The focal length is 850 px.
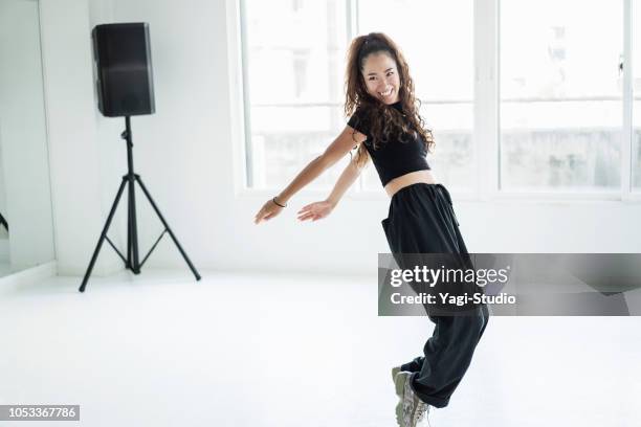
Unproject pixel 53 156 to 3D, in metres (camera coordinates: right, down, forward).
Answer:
(-1.85, -0.40, 5.90)

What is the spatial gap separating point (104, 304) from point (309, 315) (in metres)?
1.30

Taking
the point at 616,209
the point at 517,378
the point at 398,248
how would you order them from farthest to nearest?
the point at 616,209, the point at 517,378, the point at 398,248

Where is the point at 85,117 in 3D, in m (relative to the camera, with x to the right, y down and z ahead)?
(-1.60, -0.65, 5.80)

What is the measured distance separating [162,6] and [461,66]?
6.86 feet

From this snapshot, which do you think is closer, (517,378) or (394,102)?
(394,102)

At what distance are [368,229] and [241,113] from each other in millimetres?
1208

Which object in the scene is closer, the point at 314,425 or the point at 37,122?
the point at 314,425

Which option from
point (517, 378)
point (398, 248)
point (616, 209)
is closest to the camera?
point (398, 248)

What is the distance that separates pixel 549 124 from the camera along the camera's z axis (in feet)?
17.7

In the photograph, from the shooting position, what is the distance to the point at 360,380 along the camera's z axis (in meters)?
3.65

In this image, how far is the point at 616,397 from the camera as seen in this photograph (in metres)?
3.37

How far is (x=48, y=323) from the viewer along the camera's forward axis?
4758mm

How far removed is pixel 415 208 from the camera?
2812mm

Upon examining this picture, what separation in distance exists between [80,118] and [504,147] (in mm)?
2854

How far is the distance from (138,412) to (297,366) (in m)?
0.80

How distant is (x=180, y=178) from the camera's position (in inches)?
237

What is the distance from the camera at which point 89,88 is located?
576 centimetres

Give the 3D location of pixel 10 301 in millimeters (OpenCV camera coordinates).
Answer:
(-1916, 548, 5273)

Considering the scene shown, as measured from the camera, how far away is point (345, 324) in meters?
4.55

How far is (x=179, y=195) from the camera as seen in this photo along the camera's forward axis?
6.05m

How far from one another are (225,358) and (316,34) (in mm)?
2590

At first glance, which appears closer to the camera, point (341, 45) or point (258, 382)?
point (258, 382)
